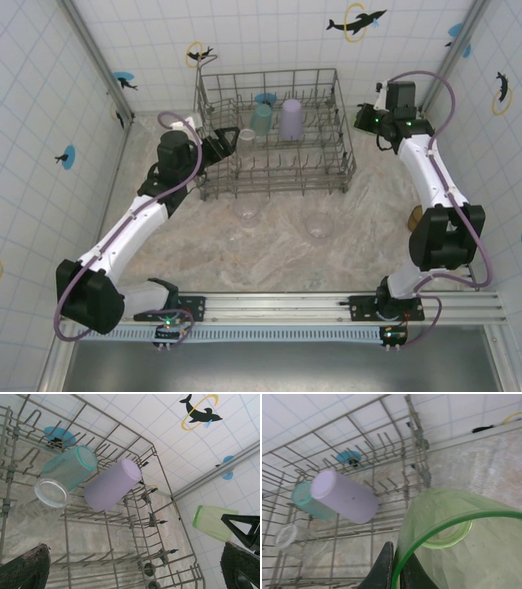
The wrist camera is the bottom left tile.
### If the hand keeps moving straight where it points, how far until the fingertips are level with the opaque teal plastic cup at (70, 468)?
25.0 centimeters

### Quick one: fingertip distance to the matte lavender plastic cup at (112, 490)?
30.5 centimeters

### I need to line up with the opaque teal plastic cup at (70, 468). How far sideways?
left 12.2 centimeters

